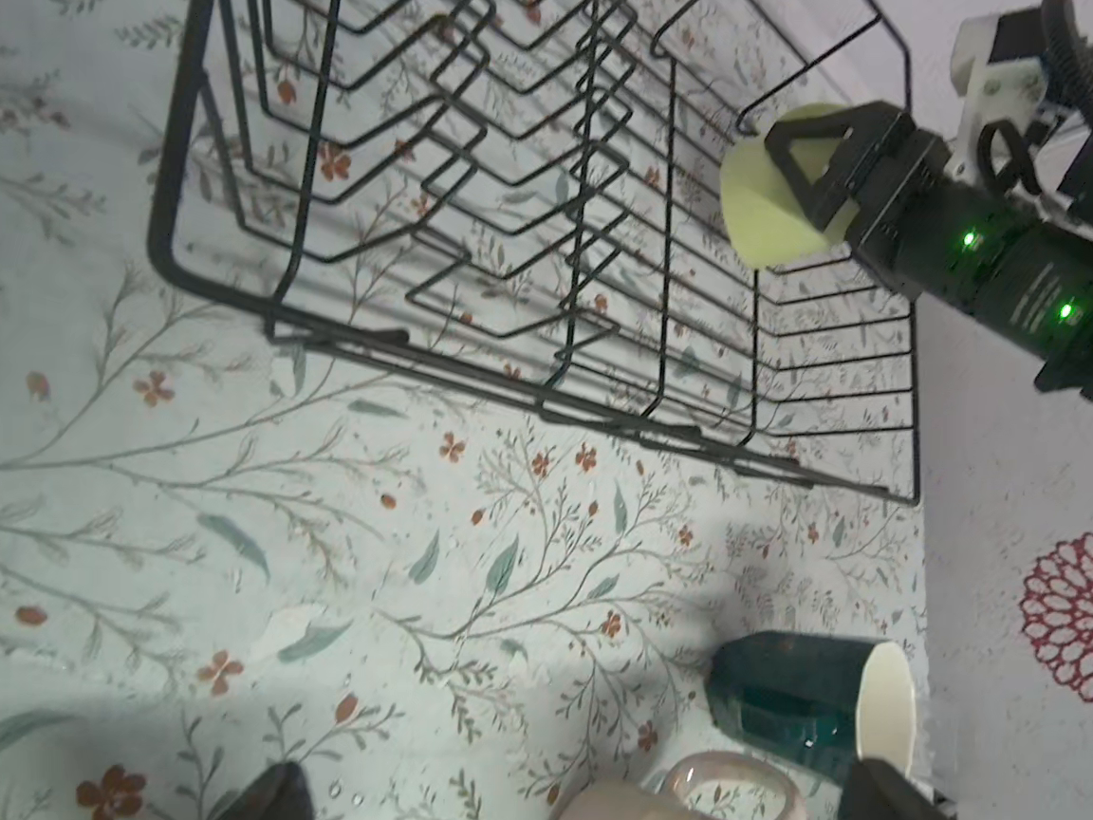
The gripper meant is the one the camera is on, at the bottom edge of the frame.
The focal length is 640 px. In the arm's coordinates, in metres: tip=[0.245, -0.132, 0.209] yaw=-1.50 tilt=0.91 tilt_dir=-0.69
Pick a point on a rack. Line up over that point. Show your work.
Rack: at (484, 61)
Going straight down, the gripper lands at: (218, 638)
Gap right in the picture ≈ 0.109 m
Gap up in the picture ≈ 0.279 m
Picture right, in the arm's axes = (cos(yaw), sin(yaw)) = (cos(-1.50), sin(-1.50)) = (0.071, -0.997)
Picture up, in the arm's axes = (-sin(yaw), cos(yaw)) = (0.997, 0.071)
Move = gap right * picture right + gap up * picture up = 0.109 * (0.071, -0.997) + 0.279 * (0.997, 0.071) = (0.286, -0.089) m
Target = tip + move = (0.245, -0.132) + (0.286, -0.089) = (0.531, -0.221) m
Distance to move = sqrt(0.286^2 + (-0.089)^2) = 0.300 m
Already lined up (within 0.02 m)? 0.300 >= 0.02, so no
